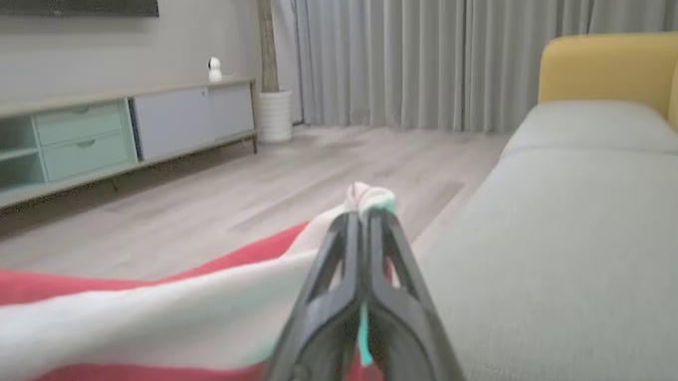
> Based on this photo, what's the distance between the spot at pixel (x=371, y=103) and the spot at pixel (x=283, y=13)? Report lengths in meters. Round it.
Somewhere around 1.00 meters.
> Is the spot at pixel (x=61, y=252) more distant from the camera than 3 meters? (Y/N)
N
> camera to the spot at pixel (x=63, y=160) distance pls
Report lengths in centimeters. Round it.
It's roughly 212 centimeters from the lens.
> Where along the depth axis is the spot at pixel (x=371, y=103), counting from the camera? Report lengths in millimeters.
About 4004 millimeters.
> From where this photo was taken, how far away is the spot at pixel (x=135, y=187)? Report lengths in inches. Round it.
103 inches from the camera.
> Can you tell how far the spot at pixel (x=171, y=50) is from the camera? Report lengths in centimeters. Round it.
About 297 centimeters.
